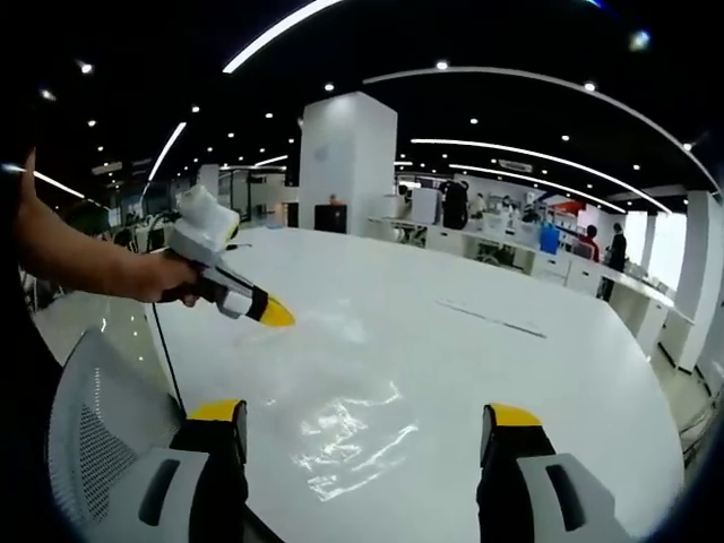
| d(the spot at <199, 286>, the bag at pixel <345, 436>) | 237 millimetres. |
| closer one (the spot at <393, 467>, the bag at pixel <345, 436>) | The spot at <393, 467>. |
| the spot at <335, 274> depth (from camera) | 760 millimetres. |
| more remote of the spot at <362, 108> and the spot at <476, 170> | The spot at <476, 170>. |
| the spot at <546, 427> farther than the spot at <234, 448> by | 162 millimetres. |
